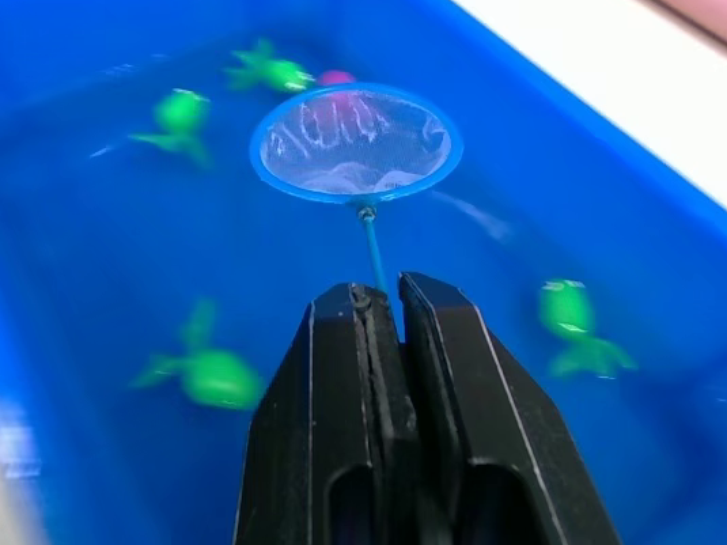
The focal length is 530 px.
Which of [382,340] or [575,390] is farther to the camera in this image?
[575,390]

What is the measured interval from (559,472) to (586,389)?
141 mm

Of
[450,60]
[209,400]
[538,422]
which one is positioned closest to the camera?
[538,422]

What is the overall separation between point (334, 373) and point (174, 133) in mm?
187

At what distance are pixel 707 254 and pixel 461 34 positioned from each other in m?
0.12

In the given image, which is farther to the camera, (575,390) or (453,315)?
(575,390)

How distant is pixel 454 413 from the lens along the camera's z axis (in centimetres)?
6.2

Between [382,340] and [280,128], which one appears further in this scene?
[280,128]

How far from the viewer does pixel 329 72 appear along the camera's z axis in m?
0.25

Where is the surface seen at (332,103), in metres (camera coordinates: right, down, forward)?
(-0.012, -0.064, 0.201)

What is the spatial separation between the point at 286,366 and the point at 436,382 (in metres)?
0.02

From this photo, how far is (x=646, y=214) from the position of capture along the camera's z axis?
0.18 metres

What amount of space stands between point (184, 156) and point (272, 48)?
3.00 inches

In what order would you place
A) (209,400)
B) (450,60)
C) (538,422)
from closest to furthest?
(538,422), (209,400), (450,60)

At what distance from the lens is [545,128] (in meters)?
0.19

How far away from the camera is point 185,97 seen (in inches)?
8.84

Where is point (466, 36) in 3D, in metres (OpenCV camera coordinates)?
(0.039, -0.090, 0.203)

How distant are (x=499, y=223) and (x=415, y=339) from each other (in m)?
0.15

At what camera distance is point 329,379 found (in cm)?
6.4

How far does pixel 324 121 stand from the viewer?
0.20 meters

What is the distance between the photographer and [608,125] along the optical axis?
183 millimetres

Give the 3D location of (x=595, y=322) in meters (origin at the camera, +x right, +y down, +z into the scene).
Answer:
(0.084, 0.018, 0.196)

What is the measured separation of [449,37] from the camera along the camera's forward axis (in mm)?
209
